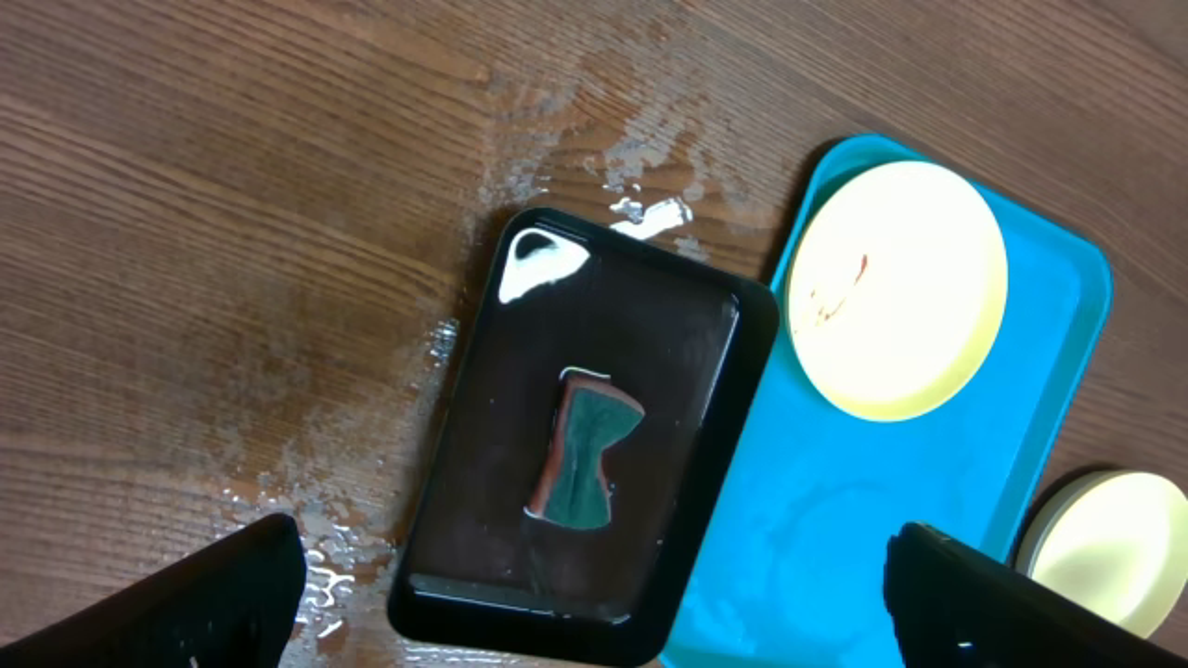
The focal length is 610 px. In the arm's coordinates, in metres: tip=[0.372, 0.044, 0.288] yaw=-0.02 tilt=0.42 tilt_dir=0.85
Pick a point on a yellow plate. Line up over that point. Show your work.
Yellow plate: at (897, 281)
Spot straight below the gripper: (465, 323)
Gap right in the picture ≈ 0.317 m
Gap up in the picture ≈ 0.026 m
Picture right, in the arm's axes = (cos(yaw), sin(yaw)) = (cos(-0.02), sin(-0.02)) = (1.000, -0.020)
Picture up, in the arm's axes = (-sin(yaw), cos(yaw)) = (0.020, 1.000)
Move = gap right × picture right + gap up × picture up = 0.317 × (1.000, -0.020) + 0.026 × (0.020, 1.000) = (0.318, 0.020) m
Goal = tip + move = (0.372, 0.044) + (0.318, 0.020) = (0.690, 0.064) m
Distance to move = √(0.318² + 0.020²) = 0.319 m
Lined up already (within 0.02 m)? 0.319 ≥ 0.02, so no
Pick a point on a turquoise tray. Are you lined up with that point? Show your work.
Turquoise tray: at (836, 475)
Spot straight below the gripper: (465, 323)
Gap right in the picture ≈ 0.279 m
Gap up in the picture ≈ -0.124 m
Picture right, in the arm's axes = (cos(yaw), sin(yaw)) = (cos(-0.02), sin(-0.02)) = (1.000, -0.020)
Picture up, in the arm's axes = (-sin(yaw), cos(yaw)) = (0.020, 1.000)
Move = gap right × picture right + gap up × picture up = 0.279 × (1.000, -0.020) + (-0.124) × (0.020, 1.000) = (0.277, -0.130) m
Goal = tip + move = (0.372, 0.044) + (0.277, -0.130) = (0.649, -0.086) m
Distance to move = √(0.277² + (-0.130)²) = 0.306 m
Lined up (within 0.02 m)? 0.306 ≥ 0.02, so no
